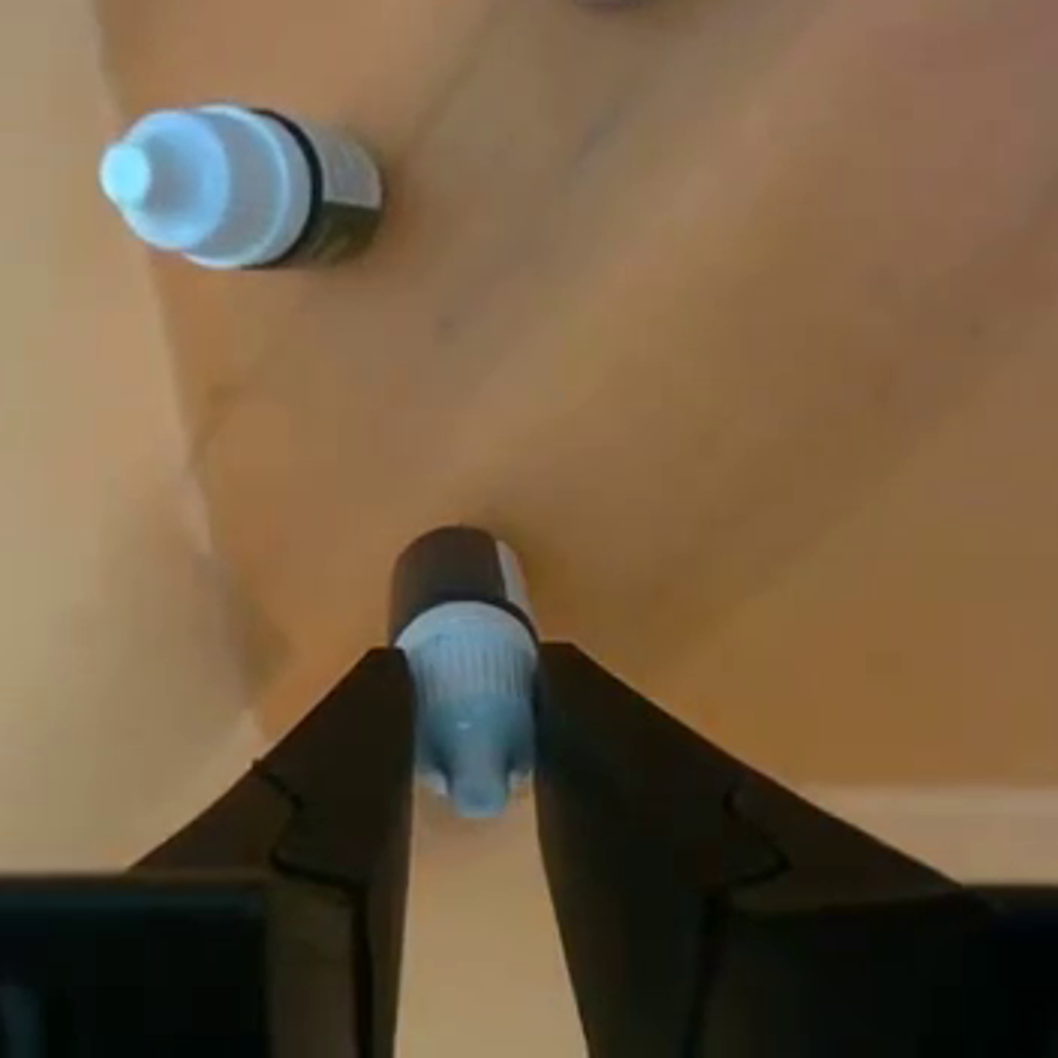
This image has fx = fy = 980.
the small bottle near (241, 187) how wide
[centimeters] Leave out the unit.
1.7
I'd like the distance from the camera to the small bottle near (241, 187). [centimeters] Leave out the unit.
10.5
